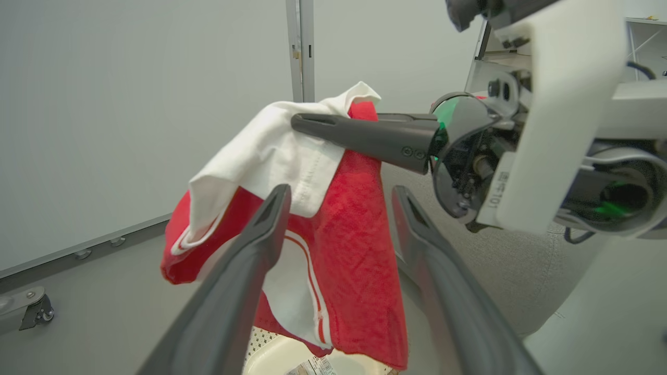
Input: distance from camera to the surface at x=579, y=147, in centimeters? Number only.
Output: 8.3
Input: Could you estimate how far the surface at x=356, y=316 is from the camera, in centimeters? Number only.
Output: 16.4
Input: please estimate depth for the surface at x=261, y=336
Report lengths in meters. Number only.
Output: 0.530
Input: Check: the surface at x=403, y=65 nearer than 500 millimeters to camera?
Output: no
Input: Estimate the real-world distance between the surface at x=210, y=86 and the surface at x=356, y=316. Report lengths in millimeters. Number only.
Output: 734
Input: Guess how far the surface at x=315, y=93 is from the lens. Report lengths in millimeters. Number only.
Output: 876
